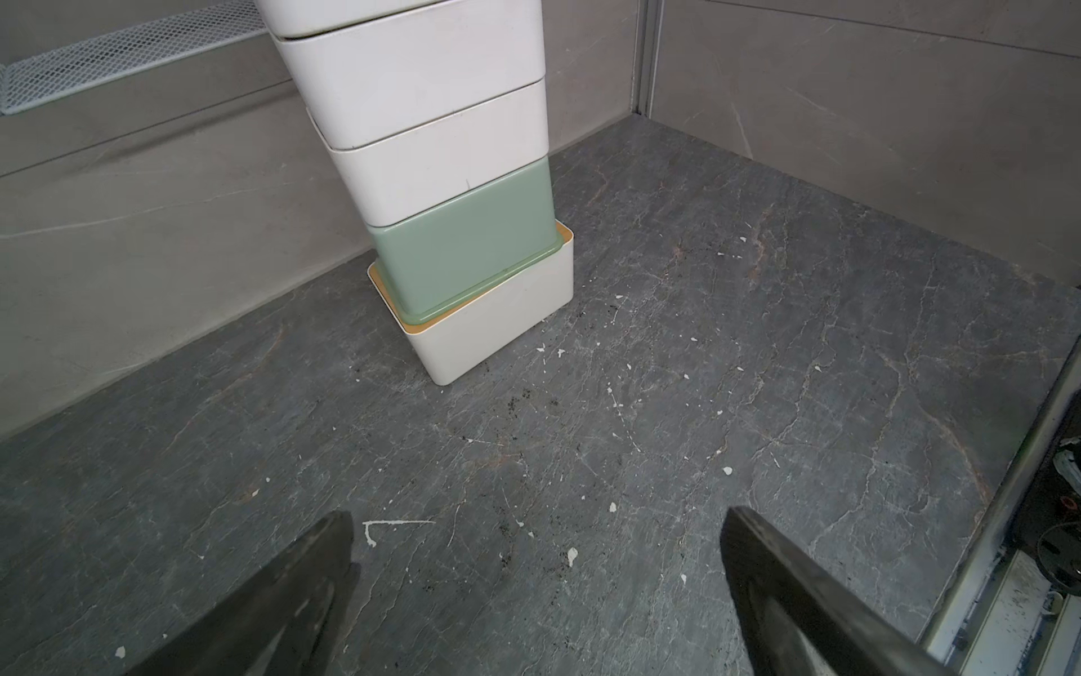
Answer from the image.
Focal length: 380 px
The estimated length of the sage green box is 17.6 cm.
